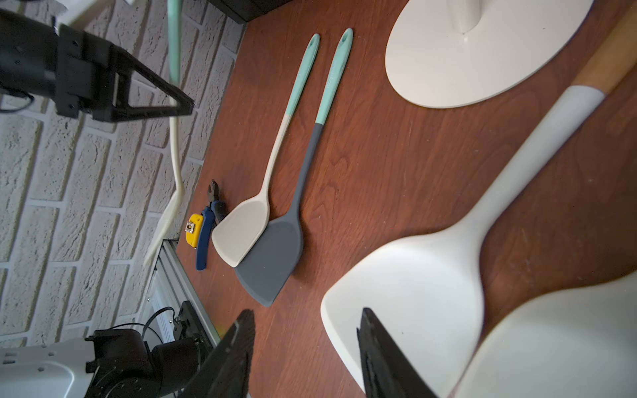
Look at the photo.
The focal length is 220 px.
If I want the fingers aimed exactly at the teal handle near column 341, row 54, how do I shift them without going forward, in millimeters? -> 39 mm right, then 109 mm up
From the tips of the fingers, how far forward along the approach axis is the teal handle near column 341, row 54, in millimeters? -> 245 mm
